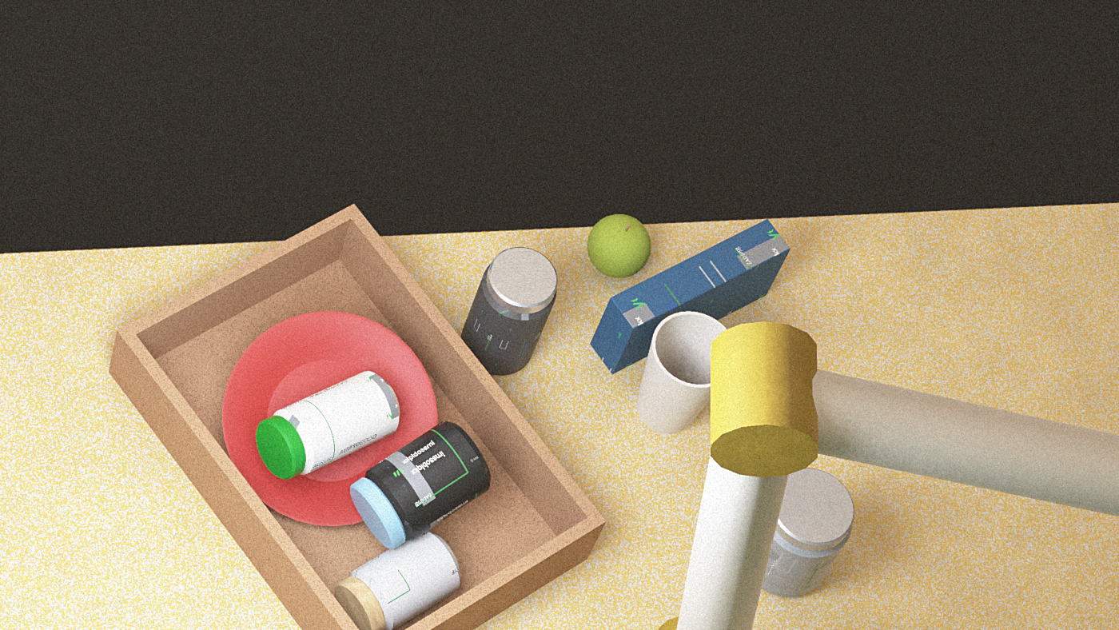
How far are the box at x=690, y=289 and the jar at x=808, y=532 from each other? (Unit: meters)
Looks like 0.27 m.
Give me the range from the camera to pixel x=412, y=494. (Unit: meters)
2.85 m from the camera.
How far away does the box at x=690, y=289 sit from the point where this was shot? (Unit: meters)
Somewhere near 3.04 m.
